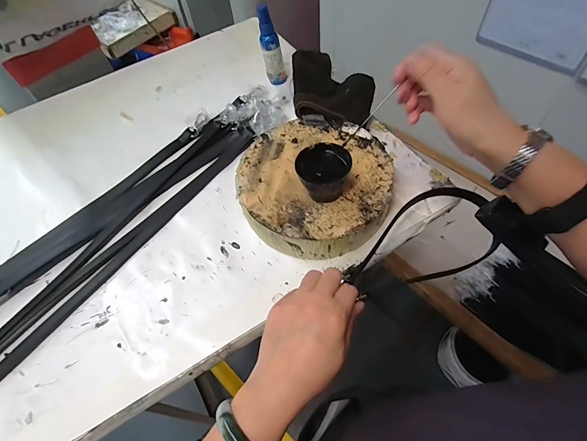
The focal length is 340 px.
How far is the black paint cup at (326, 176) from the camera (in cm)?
40.9
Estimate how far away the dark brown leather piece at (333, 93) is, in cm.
51.3
